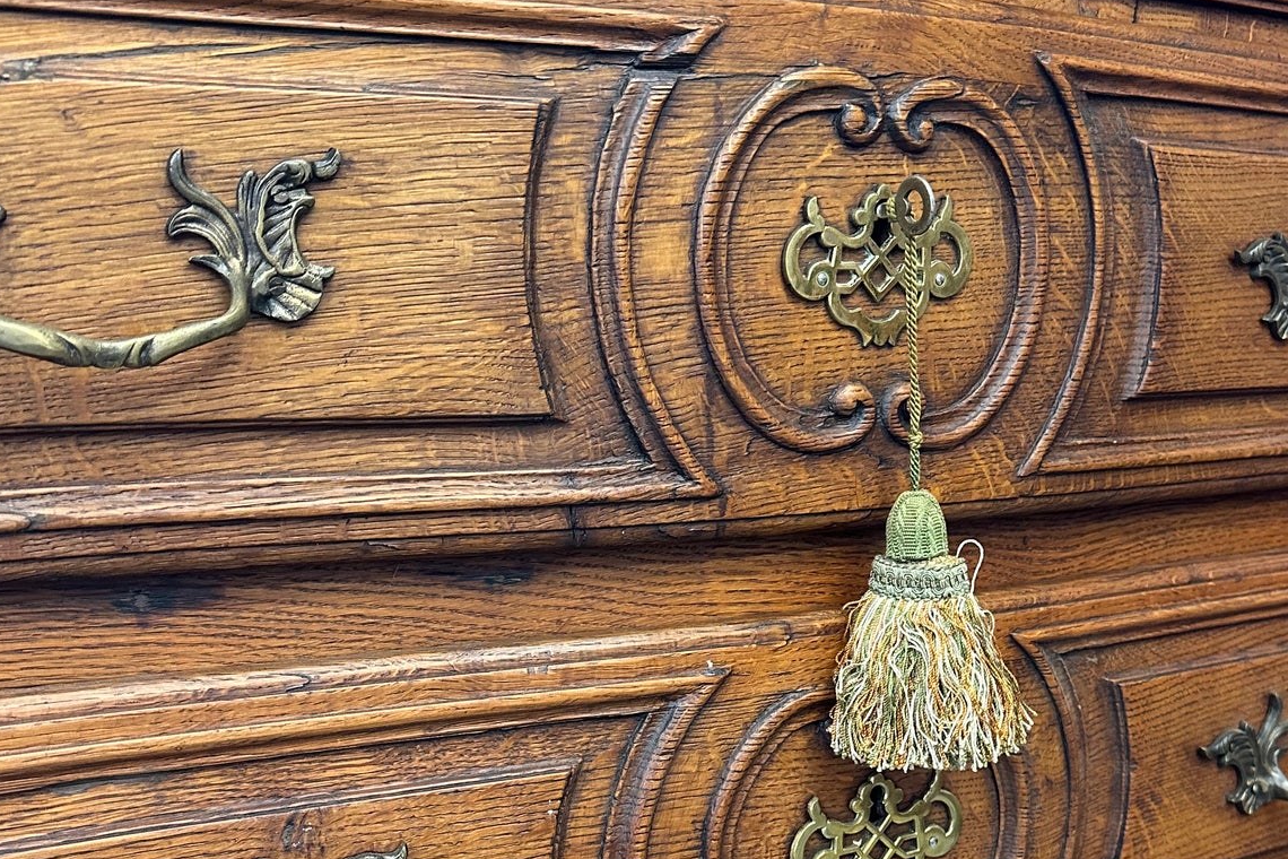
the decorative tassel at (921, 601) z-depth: 27.6 inches
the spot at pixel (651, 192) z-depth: 26.2 inches
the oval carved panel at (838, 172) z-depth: 27.6 inches
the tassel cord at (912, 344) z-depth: 28.4 inches
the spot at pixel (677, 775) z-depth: 28.5 inches
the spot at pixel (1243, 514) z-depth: 34.7 inches
